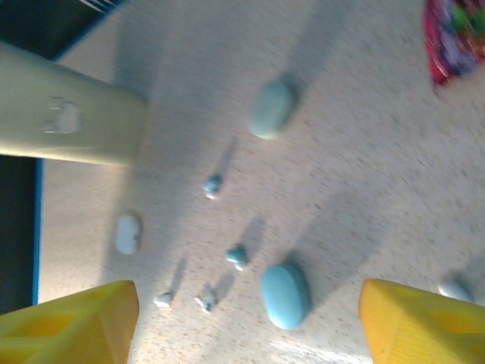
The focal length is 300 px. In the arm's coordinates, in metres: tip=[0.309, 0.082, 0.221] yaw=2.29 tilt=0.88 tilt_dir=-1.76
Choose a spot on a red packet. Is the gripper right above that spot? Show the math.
Red packet: at (455, 39)
Where the gripper would land: (388, 260)
Offset right in the image ≈ 0.066 m
Offset up in the image ≈ 0.152 m
Image right, in the arm's axes = (cos(yaw), sin(yaw)) = (cos(2.29), sin(2.29)) = (-0.659, 0.752)
Image up, in the arm's axes = (-sin(yaw), cos(yaw)) = (-0.752, -0.659)
Move = offset right × image right + offset up × image up = 0.066 × (-0.659, 0.752) + 0.152 × (-0.752, -0.659) = (-0.158, -0.051) m
New position = tip + move = (0.309, 0.082) + (-0.158, -0.051) = (0.151, 0.031) m
Distance to move = √((-0.158)² + (-0.051)²) = 0.166 m
Lined up (within 0.02 m)? 0.166 ≥ 0.02, so no
